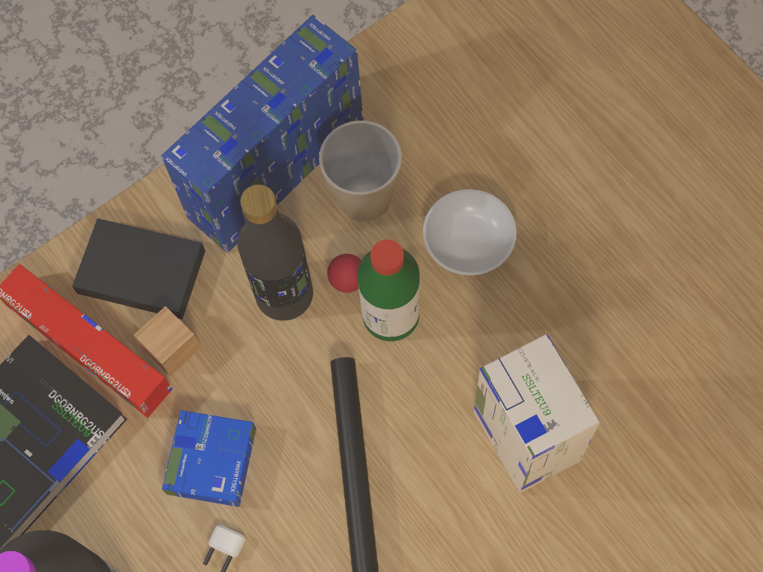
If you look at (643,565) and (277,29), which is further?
(277,29)

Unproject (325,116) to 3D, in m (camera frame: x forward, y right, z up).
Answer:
(1.315, -0.056, 0.172)

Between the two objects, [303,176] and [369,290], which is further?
[303,176]

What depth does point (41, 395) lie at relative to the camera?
128.1 cm

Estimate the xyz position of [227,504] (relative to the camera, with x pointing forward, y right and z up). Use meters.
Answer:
(1.257, -0.149, -0.212)

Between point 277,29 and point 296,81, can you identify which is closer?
point 296,81

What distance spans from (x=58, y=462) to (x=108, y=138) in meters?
0.936

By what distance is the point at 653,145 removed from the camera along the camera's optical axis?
138.4cm

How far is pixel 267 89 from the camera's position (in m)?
1.251

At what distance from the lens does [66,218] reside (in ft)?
6.701

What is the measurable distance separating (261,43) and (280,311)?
0.951 meters

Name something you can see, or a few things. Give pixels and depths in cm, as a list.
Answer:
- box [138, 268]: 132.6 cm

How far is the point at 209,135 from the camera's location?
1.236m

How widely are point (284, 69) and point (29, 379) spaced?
1.302ft

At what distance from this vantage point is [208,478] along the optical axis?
1.242 meters

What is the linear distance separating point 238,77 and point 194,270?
2.818ft

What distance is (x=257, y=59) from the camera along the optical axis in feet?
7.001

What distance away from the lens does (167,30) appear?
215.8 cm
